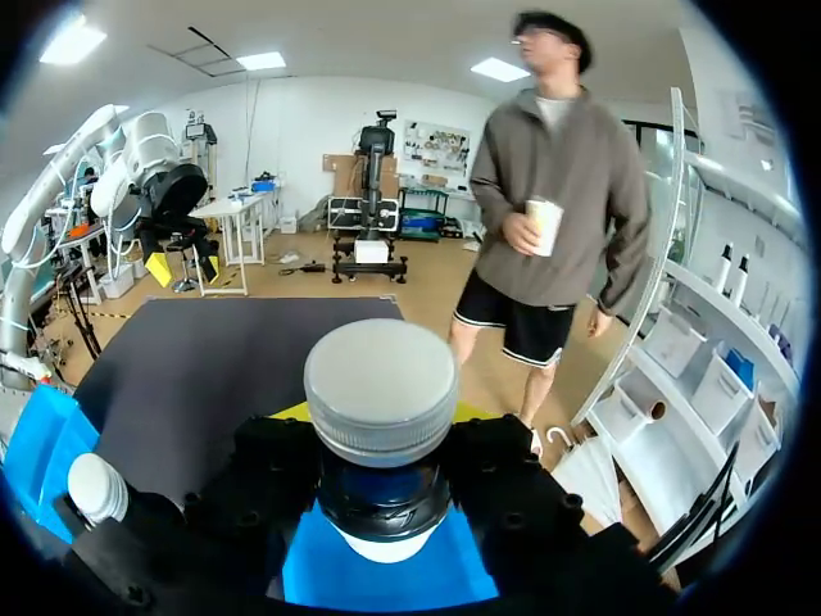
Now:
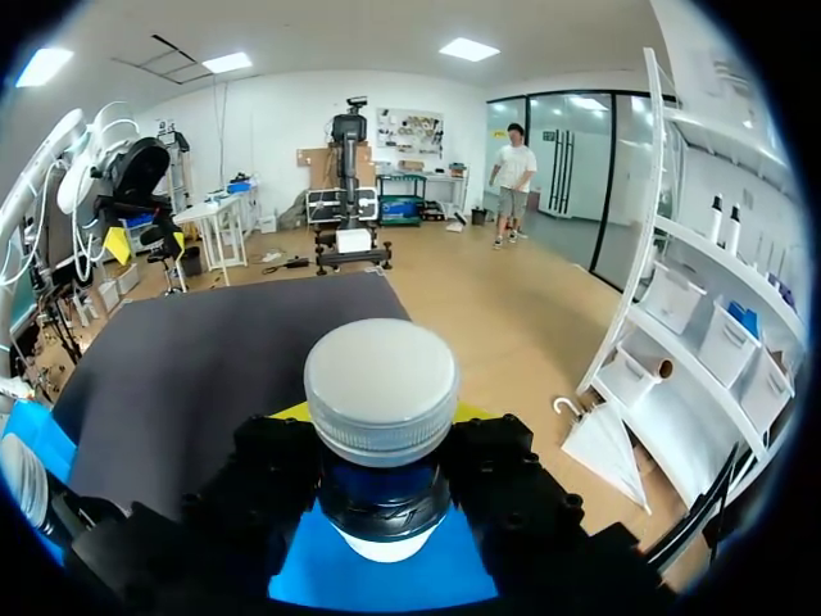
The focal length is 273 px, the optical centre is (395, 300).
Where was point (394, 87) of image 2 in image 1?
[424, 101]
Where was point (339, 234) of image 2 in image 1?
[357, 244]
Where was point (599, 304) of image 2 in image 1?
[604, 337]
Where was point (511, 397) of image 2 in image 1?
hidden
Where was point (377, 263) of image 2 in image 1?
[392, 277]
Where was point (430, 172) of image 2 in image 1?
[452, 189]
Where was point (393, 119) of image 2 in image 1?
[420, 133]
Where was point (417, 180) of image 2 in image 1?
[439, 196]
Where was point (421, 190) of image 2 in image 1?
[442, 206]
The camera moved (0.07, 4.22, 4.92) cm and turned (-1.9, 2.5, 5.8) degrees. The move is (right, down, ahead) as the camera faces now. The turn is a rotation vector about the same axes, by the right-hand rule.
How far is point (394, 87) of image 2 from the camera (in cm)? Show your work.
In image 1: (424, 101)
Lens distortion: too large to triangulate
Estimated depth: about 322.8 cm
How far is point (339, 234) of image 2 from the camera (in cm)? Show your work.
In image 1: (357, 244)
Lens distortion: small
With the camera's turn undone = (357, 244) rotated by (1.9, -2.5, -5.8) degrees = (338, 239)
Disparity in y = 239 - 234 = 5 px, too small to triangulate
Estimated depth: about 230.4 cm
